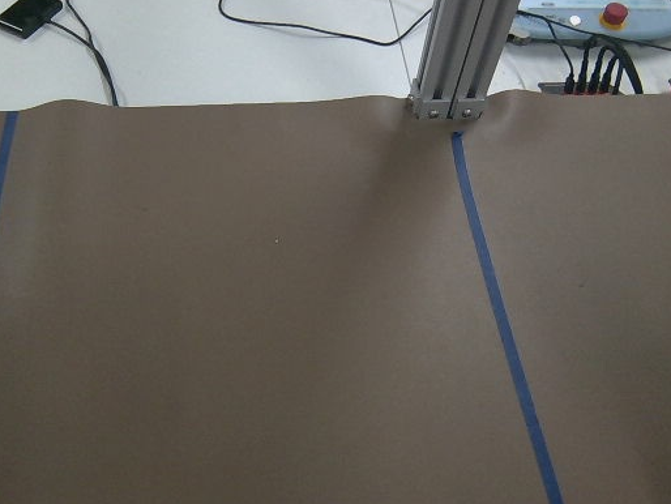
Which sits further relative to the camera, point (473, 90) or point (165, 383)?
point (473, 90)

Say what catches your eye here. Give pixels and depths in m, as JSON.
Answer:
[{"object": "aluminium post", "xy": [460, 34], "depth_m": 0.495}]

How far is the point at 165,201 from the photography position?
512 millimetres

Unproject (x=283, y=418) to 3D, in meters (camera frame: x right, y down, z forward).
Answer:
(-0.036, 0.116, 0.423)

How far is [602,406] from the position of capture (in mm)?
439

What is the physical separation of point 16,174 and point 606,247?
19.87 inches

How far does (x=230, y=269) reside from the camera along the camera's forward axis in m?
0.482

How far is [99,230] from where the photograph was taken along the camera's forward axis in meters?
0.494

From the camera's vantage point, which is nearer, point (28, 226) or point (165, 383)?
point (165, 383)

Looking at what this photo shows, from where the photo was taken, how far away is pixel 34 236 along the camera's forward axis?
488mm

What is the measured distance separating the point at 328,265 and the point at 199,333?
0.373 ft

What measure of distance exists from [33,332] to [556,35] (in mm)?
694

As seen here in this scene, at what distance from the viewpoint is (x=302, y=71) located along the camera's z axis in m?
0.755

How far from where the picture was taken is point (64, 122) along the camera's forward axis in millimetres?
546

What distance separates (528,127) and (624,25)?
332 millimetres

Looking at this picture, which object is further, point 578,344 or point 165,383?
point 578,344

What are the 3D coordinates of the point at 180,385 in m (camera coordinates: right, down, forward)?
(-0.109, 0.095, 0.431)

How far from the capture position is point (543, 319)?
0.474 metres
